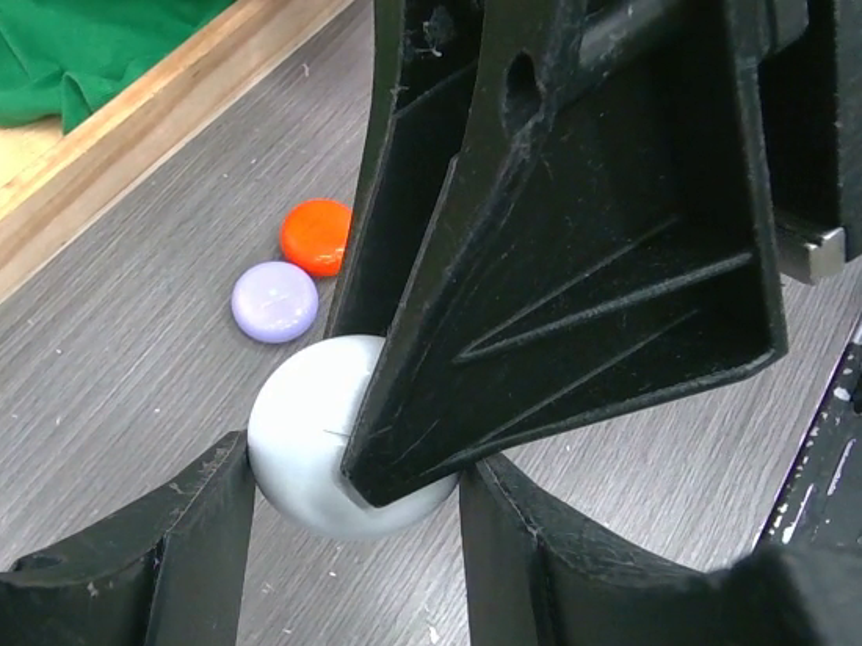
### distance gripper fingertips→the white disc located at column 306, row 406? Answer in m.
0.027

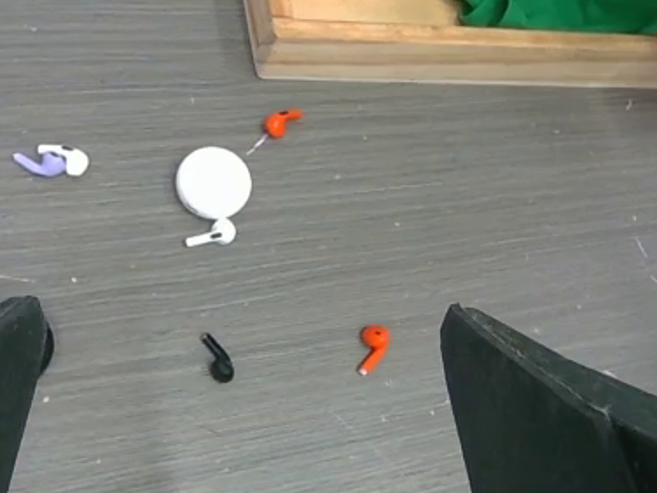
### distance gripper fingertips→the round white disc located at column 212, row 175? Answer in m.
0.302

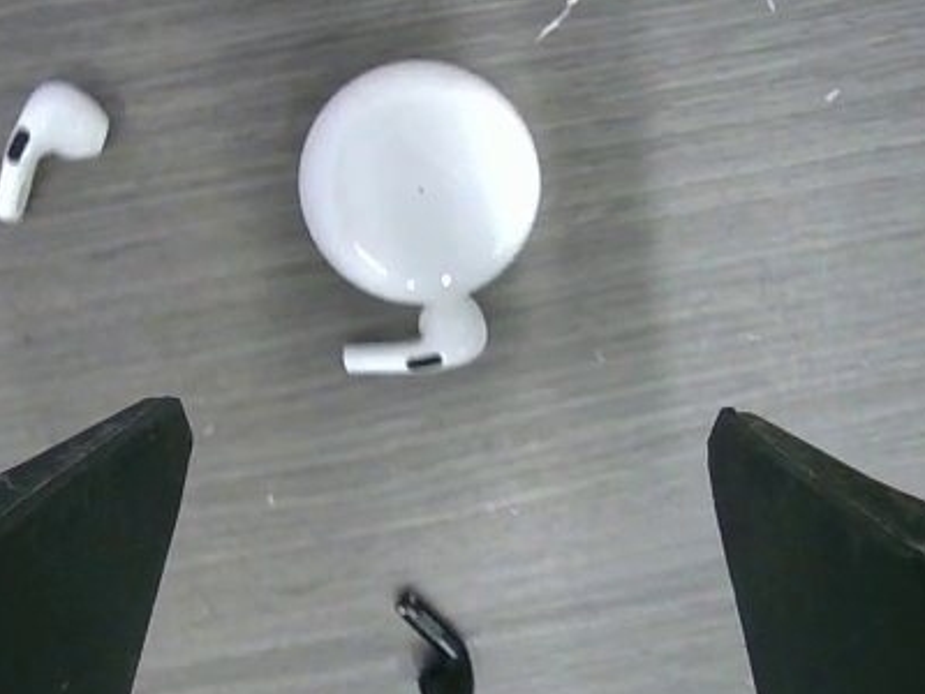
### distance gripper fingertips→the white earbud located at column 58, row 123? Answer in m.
0.101

